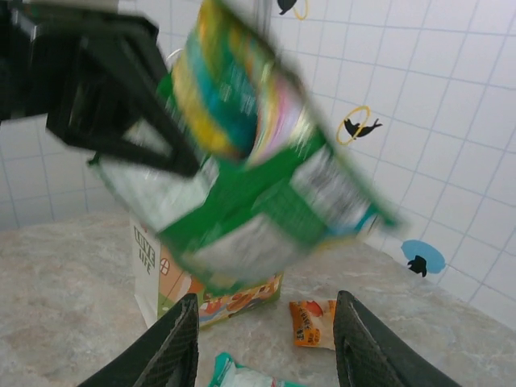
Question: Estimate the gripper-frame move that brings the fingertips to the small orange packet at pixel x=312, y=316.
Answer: 2.8 inches right, 11.8 inches down, 10.8 inches forward

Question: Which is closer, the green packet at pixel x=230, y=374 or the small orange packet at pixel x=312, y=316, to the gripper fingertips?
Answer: the green packet

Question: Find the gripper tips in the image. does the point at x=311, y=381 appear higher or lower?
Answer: lower

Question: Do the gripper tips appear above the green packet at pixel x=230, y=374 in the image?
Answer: yes

